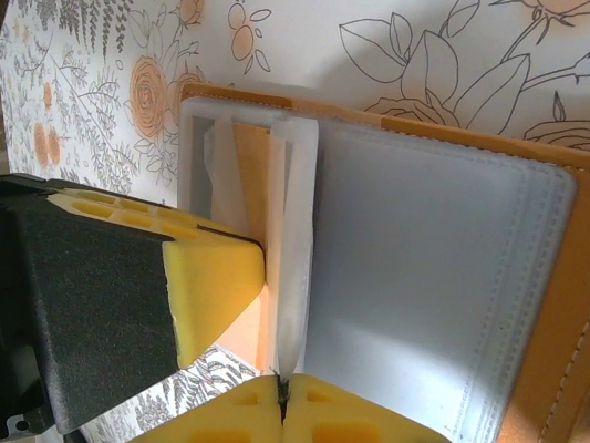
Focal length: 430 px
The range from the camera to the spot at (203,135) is 16.1 centimetres.
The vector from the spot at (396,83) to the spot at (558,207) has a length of 5.0 centimetres.
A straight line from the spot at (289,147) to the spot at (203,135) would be 5.3 centimetres long.
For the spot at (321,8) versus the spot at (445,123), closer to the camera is the spot at (445,123).
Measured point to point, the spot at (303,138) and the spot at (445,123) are 3.6 centimetres apart.
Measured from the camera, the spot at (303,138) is 11.8 centimetres away.
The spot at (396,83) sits 11.5 centimetres from the camera.
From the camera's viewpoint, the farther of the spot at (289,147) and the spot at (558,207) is the spot at (289,147).
